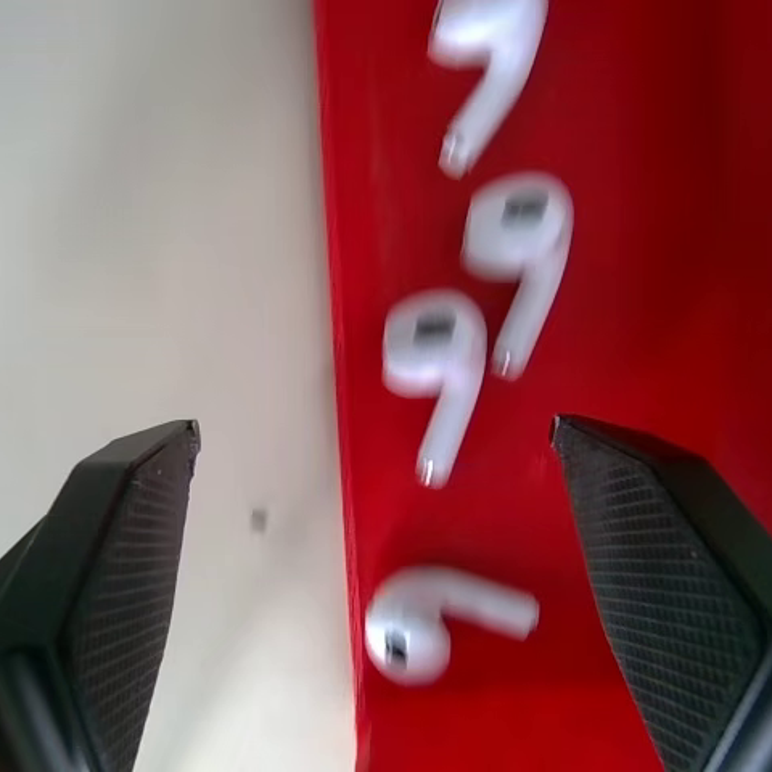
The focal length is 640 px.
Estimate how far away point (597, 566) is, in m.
0.087
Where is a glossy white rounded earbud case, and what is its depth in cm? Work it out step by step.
Position in the image: (407, 634)
Edge pixels: (367, 649), (503, 585)
Size in the image = √((503 - 367)² + (649 - 585)²) = 150 px
Actual size ≈ 2.9 cm
Distance from the camera = focal length × actual size / size in the image = 640 × 2.9 / 150 = 12.4 cm
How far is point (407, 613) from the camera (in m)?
0.114
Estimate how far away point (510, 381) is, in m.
0.122
